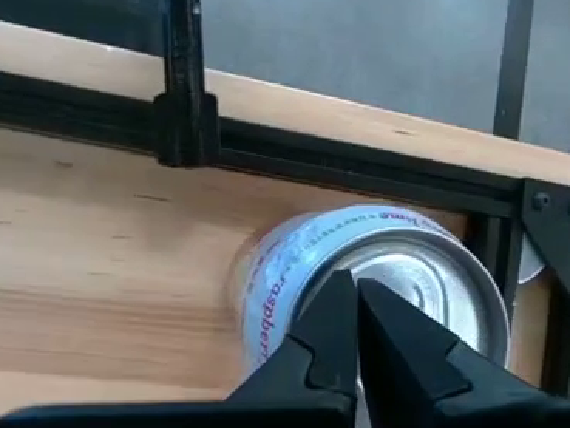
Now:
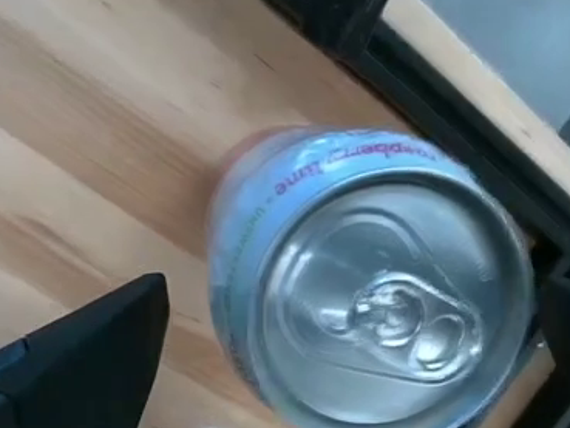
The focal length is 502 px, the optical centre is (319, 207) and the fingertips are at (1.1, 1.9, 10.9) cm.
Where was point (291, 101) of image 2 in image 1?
[195, 217]
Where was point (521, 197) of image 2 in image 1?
[427, 191]
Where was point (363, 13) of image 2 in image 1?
[198, 122]
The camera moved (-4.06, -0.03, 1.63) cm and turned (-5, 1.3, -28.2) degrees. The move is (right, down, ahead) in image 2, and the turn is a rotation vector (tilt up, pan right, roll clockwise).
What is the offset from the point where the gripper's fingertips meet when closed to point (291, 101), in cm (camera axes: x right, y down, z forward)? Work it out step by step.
Same point in image 1: (195, 217)
Lens distortion: small
With the camera's turn undone = (195, 217) rotated by (5, -1.3, 28.2) degrees = (203, 111)
Disparity in x = 203 - 291 = -88 px
Pixels from centre = 203 - 319 = -116 px
Depth = (focal length · move right - pixels from centre · move ahead) / disparity = (502 · (-4.06) - (-116) · 1.63) / (-88) = (-2038.12 - (-189.08)) / (-88) = -1849.04 / (-88) = 21.0 cm
Right of the camera = (x - centre x) · depth / focal length = (291 - 319) · 21.0 / 502 = -1.2 cm
Down from the camera = (y - centre y) · depth / focal length = (101 - 207) · 21.0 / 502 = -4.4 cm
From the fingertips = (right, down, depth) - fingertips = (-1.2, -4.4, 21.0) - (1.1, 1.9, 10.9) = (-2.3, -6.3, 10.1) cm
Between the fingers? no
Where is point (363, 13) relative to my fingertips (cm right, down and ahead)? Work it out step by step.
Same point in image 1: (198, 122)
Lens distortion: small
With the camera's turn undone = (198, 122) rotated by (5, -1.3, 28.2) degrees = (250, 26)
Disparity in x = 250 - 363 = -113 px
Pixels from centre = 250 - 319 = -69 px
Depth = (focal length · move right - pixels from centre · move ahead) / disparity = (502 · (-4.06) - (-69) · 1.63) / (-113) = (-2038.12 - (-112.47)) / (-113) = -1925.65 / (-113) = 17.0 cm
Right of the camera = (x - centre x) · depth / focal length = (363 - 319) · 17.0 / 502 = 1.5 cm
Down from the camera = (y - centre y) · depth / focal length = (13 - 207) · 17.0 / 502 = -6.6 cm
From the fingertips = (right, down, depth) - fingertips = (1.5, -6.6, 17.0) - (1.1, 1.9, 10.9) = (0.4, -8.5, 6.1) cm
Between the fingers? no
